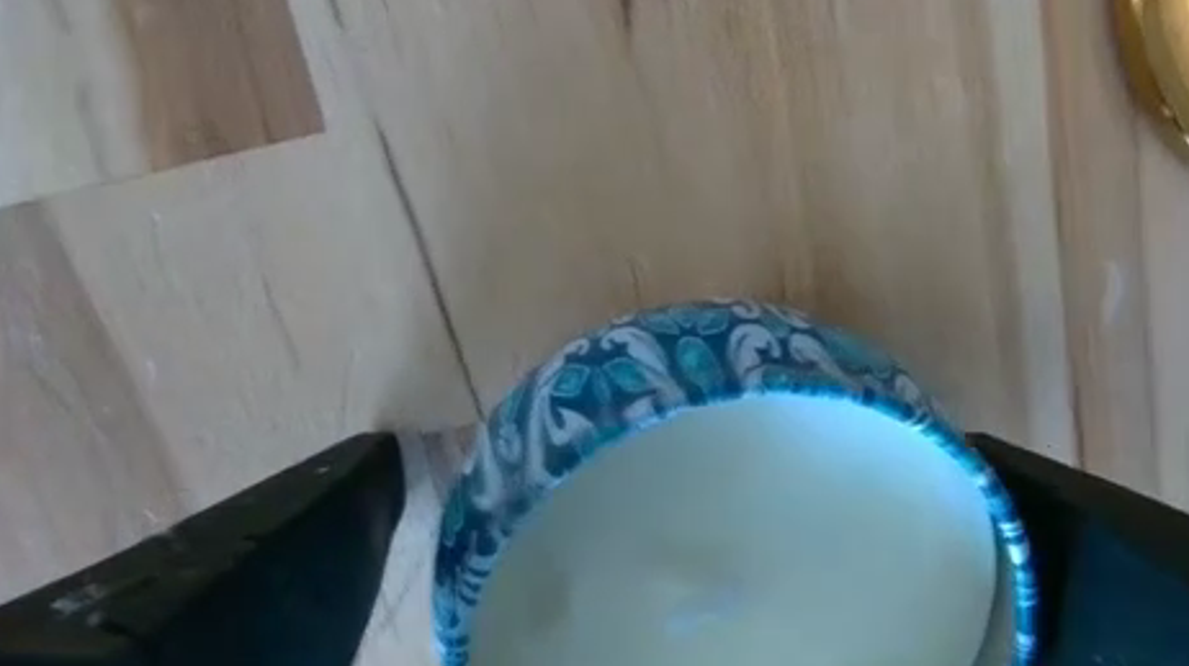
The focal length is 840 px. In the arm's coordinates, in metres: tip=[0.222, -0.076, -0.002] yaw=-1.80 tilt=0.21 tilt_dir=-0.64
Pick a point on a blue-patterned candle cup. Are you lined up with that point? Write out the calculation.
Blue-patterned candle cup: at (729, 564)
Spot straight below the gripper: (677, 487)
Offset right in the image ≈ 0.001 m
Offset up in the image ≈ 0.000 m
Image right, in the arm's axes = (cos(yaw), sin(yaw)) = (cos(-1.80), sin(-1.80)) = (-0.227, -0.974)
Image up, in the arm's axes = (-sin(yaw), cos(yaw)) = (0.974, -0.227)
Move = offset right × image right + offset up × image up = 0.001 × (-0.227, -0.974) + 0.000 × (0.974, -0.227) = (0.000, -0.001) m
Target = tip + move = (0.222, -0.076) + (0.000, -0.001) = (0.222, -0.077) m
Length of the move = √(0.000² + (-0.001)²) = 0.001 m
Lined up (within 0.02 m)? 0.001 < 0.02, so yes
